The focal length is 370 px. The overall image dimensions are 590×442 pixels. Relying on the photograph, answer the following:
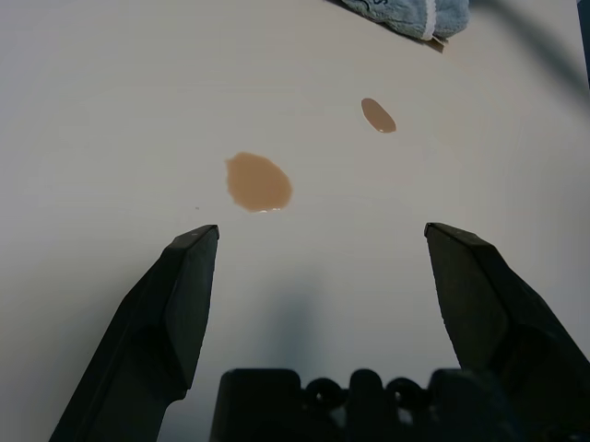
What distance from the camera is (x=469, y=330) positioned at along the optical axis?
0.09 m

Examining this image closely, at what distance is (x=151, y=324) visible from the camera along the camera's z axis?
0.235 ft

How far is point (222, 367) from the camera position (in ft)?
0.51

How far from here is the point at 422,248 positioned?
0.753 ft

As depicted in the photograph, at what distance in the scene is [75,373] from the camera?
5.41 inches

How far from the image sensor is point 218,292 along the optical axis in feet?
0.57
